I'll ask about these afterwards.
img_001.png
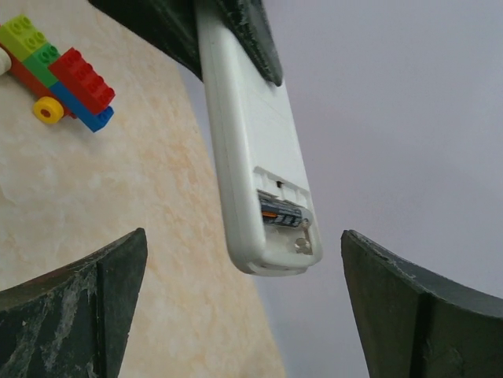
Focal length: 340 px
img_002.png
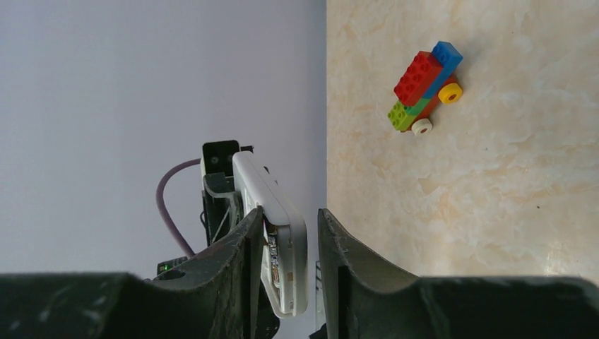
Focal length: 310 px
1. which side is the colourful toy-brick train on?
Right.
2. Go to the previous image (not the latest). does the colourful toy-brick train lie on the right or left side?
Left.
